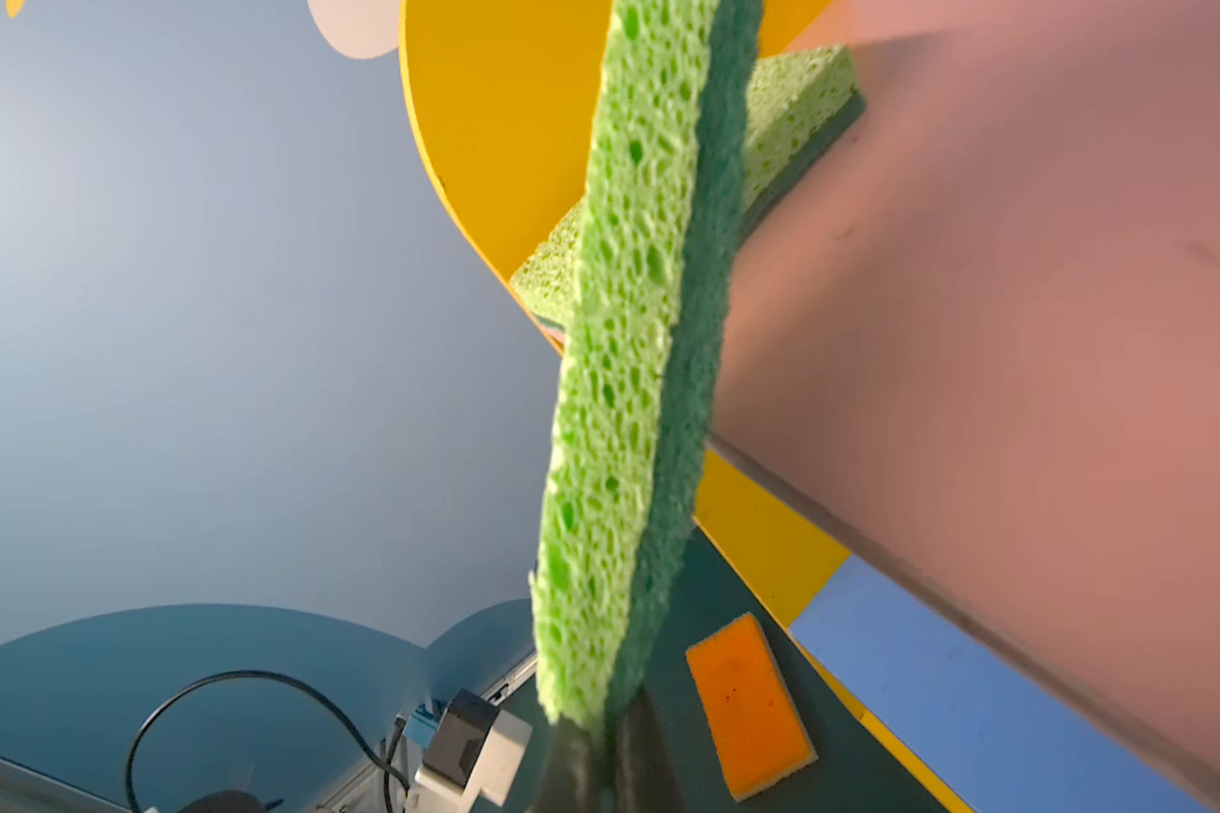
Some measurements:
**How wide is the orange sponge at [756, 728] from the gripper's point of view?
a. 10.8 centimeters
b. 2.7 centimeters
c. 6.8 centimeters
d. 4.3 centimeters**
c. 6.8 centimeters

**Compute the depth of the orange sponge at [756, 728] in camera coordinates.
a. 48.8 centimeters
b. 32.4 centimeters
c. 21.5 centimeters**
a. 48.8 centimeters

